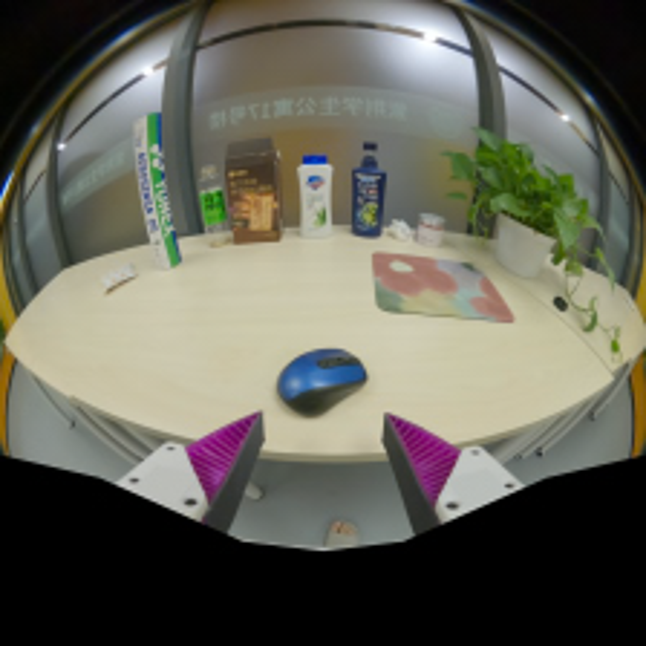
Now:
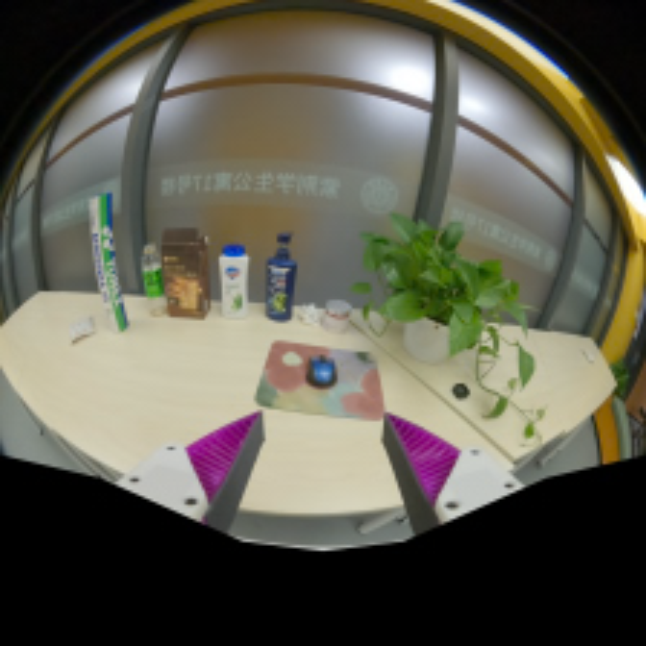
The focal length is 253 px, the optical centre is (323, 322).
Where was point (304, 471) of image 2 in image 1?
[466, 380]
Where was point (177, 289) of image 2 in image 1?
[246, 208]
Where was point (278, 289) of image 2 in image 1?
[368, 199]
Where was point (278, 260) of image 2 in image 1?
[365, 169]
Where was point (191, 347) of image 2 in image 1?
[273, 264]
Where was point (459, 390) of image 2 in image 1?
[559, 303]
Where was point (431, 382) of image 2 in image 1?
[535, 293]
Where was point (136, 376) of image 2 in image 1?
[202, 302]
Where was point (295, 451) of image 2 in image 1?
[447, 358]
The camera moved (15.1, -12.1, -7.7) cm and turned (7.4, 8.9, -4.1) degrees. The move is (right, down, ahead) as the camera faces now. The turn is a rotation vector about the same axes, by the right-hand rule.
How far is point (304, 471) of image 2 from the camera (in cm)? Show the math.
Match in image 1: (466, 380)
Lens distortion: too large to triangulate
Estimated depth: about 34.6 cm
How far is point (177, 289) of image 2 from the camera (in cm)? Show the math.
Match in image 1: (246, 208)
Lens distortion: too large to triangulate
Estimated depth: about 59.5 cm
